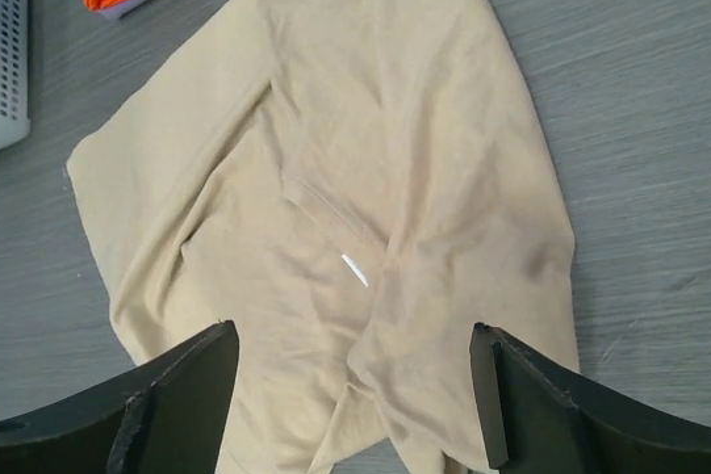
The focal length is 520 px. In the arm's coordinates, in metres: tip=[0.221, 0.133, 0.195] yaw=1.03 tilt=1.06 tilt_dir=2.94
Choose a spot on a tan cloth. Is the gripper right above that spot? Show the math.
Tan cloth: pixel (327, 177)
Spot straight below the gripper: (515, 336)
Gap right in the picture ≈ -0.131 m
Gap up in the picture ≈ 0.113 m
Picture right, in the arm's axes = (cos(yaw), sin(yaw)) = (cos(1.03), sin(1.03)) = (0.515, 0.857)
Picture up, in the arm's axes = (-sin(yaw), cos(yaw)) = (-0.857, 0.515)
Move = gap right · picture right + gap up · picture up = -0.131 · (0.515, 0.857) + 0.113 · (-0.857, 0.515) = (-0.164, -0.054) m
New position = tip + move = (0.221, 0.133) + (-0.164, -0.054) = (0.057, 0.079) m
Distance to move = √((-0.164)² + (-0.054)²) = 0.173 m
Lined up (within 0.02 m)? 0.173 ≥ 0.02, so no
